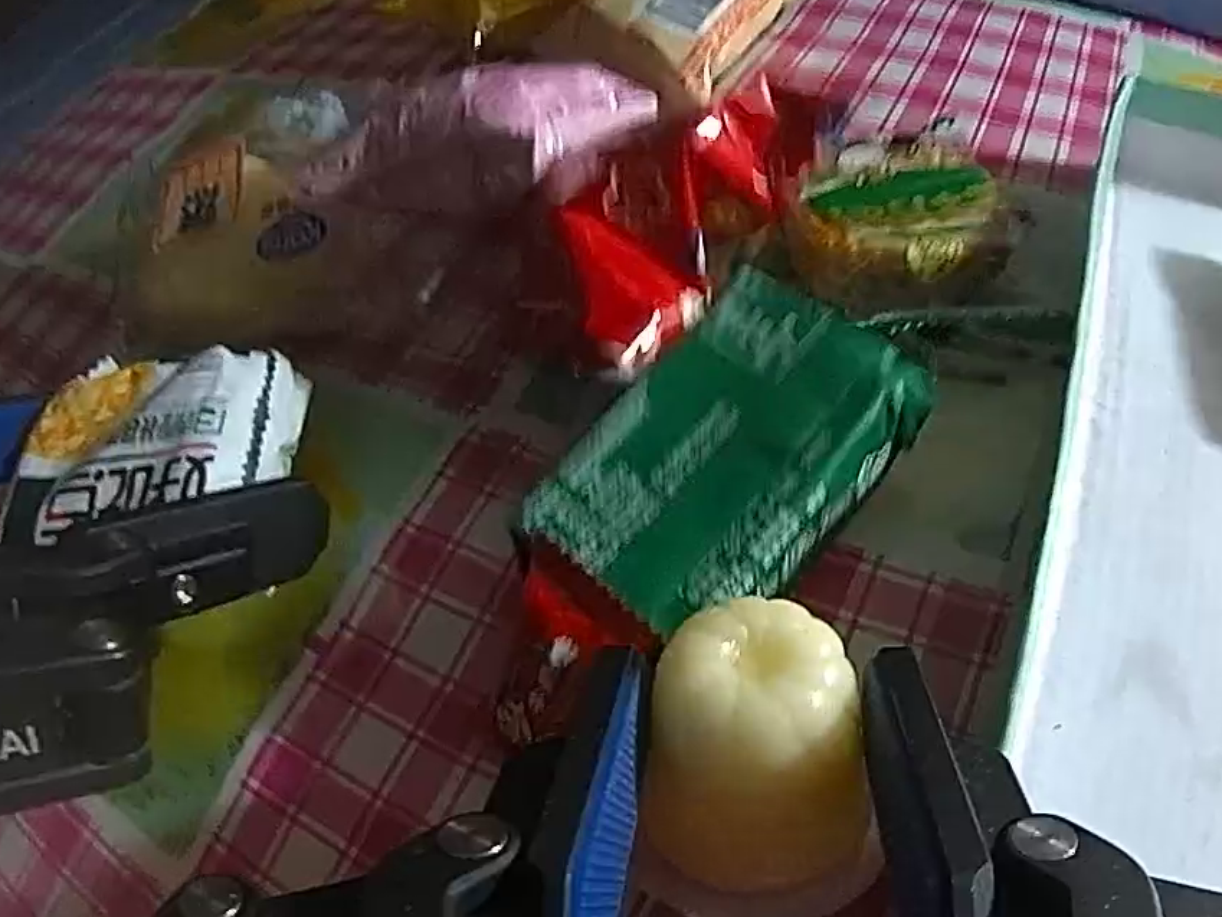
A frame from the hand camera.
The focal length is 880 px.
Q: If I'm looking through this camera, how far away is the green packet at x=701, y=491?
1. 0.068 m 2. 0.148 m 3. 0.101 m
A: 2
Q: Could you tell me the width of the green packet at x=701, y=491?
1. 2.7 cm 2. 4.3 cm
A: 2
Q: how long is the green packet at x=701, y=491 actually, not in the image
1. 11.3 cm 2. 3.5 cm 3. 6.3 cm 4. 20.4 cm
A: 3
